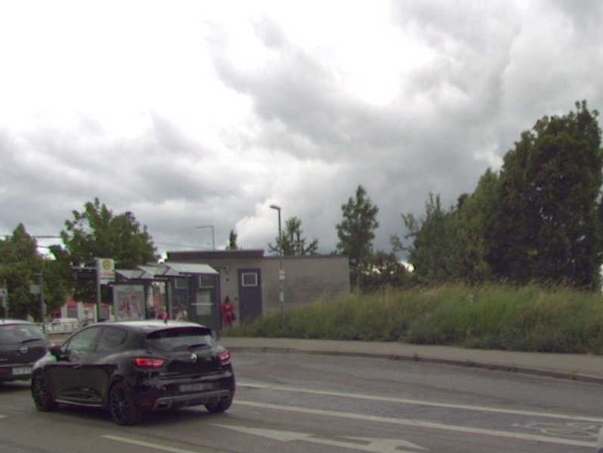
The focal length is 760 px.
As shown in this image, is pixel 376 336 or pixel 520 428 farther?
pixel 376 336

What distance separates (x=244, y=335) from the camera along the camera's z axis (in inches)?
1245

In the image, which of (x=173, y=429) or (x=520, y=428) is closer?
(x=520, y=428)

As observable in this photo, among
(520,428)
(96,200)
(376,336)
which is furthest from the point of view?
(96,200)

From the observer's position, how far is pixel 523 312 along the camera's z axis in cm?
2034

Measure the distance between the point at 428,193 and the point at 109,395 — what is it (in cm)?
2494

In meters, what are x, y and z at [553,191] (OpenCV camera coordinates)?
(10.87, -1.50, 31.95)

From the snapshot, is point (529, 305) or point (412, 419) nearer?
point (412, 419)

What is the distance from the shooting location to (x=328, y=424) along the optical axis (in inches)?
394

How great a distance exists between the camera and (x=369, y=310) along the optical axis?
2631cm

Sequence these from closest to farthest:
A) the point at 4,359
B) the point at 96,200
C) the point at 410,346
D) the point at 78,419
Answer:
the point at 78,419, the point at 4,359, the point at 410,346, the point at 96,200

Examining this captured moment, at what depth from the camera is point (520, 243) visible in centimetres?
3568

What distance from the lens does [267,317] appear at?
35.9 metres

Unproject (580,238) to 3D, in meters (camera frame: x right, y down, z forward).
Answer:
(12.63, 0.47, 33.25)

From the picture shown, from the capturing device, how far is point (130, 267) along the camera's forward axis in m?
40.9

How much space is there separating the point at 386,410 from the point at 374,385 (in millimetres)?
3307

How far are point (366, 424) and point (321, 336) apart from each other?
16958 millimetres

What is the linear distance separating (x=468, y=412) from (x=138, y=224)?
3691 cm

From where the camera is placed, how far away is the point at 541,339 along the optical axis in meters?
18.4

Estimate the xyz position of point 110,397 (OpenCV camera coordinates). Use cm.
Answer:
(-263, 232, 1081)

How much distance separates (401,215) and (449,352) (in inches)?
595

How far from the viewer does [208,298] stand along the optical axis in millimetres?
29298

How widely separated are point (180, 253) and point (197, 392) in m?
24.4
